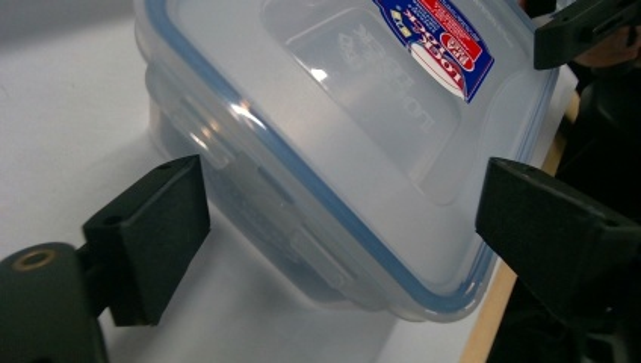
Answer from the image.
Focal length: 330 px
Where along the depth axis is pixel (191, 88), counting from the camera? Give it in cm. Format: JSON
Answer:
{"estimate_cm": 7.8}
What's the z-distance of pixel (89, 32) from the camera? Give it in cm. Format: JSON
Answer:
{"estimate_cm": 13.7}
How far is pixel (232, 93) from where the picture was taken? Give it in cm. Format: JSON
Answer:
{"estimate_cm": 7.6}
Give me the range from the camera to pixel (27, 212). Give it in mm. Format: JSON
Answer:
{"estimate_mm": 105}
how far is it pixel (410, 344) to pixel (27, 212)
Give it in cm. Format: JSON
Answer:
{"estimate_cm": 15.8}
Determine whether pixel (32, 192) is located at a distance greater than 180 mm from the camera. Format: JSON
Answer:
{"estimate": false}
